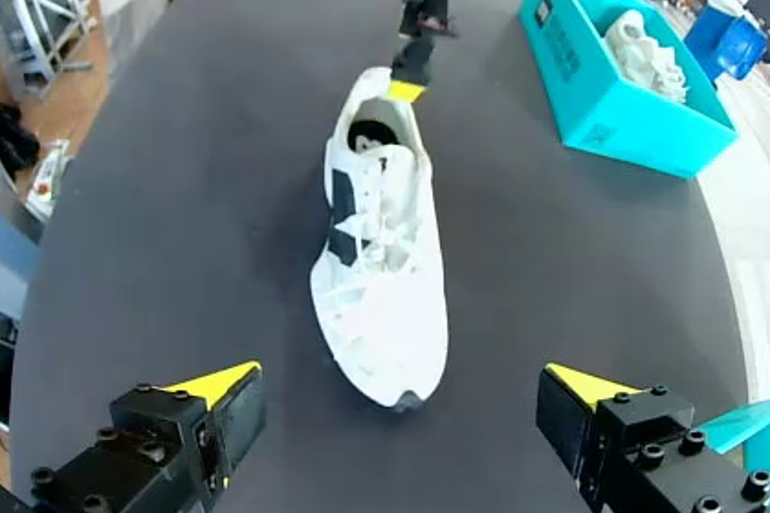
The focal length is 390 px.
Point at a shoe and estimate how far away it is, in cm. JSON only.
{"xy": [389, 239], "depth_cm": 29.2}
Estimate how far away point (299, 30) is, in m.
0.51
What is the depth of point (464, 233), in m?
0.41
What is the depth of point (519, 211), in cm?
43.5
